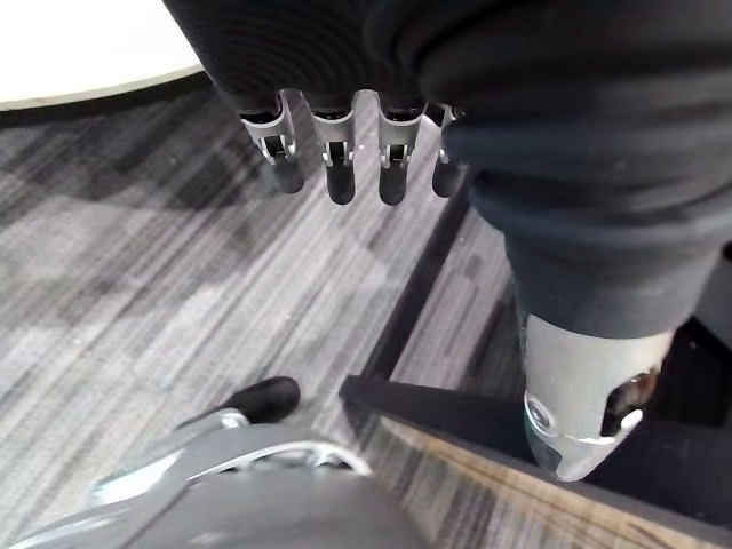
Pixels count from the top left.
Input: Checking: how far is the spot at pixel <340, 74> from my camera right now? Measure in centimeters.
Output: 7.8 cm
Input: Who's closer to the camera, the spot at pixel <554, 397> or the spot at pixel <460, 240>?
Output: the spot at pixel <554, 397>
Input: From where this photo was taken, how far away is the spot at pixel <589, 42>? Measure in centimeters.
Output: 4.2 cm
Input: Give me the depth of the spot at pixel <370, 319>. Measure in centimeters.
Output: 61.6 cm
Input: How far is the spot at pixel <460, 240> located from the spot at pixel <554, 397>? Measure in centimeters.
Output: 62.9 cm
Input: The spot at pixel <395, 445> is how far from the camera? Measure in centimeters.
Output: 57.0 cm
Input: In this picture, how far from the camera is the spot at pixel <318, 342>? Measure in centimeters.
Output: 57.8 cm
